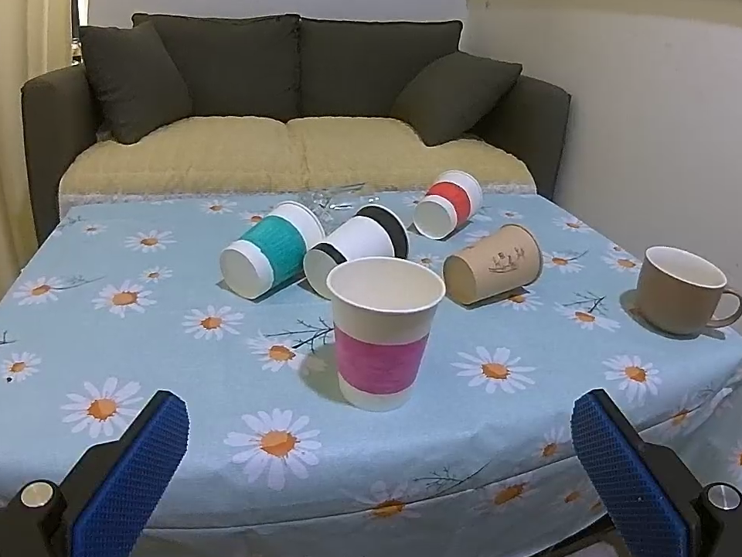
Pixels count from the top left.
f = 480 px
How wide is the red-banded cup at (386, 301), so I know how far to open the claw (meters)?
Roughly 0.061 m.
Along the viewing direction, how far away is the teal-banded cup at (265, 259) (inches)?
Around 16.8 in.
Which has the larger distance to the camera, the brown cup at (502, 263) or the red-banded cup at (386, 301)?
The brown cup, I'd say.
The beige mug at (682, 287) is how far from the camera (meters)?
It's about 0.406 m away.
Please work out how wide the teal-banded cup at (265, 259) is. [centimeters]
The teal-banded cup at (265, 259): about 6.4 cm.
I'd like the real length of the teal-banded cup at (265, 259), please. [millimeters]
Approximately 111 mm.
